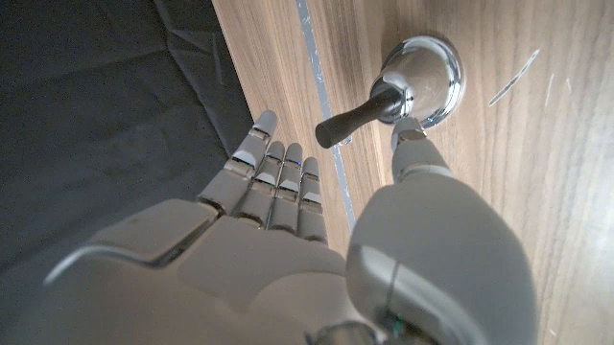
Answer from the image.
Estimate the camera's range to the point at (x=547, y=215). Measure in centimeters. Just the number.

17.0

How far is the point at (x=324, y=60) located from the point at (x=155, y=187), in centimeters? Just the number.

39.1

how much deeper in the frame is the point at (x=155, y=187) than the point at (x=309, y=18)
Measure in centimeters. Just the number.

16.2

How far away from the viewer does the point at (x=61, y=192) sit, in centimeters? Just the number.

35.0

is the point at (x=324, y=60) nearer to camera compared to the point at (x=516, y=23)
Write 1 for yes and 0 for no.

0

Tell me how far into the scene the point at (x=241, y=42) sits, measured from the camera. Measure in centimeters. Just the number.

39.9

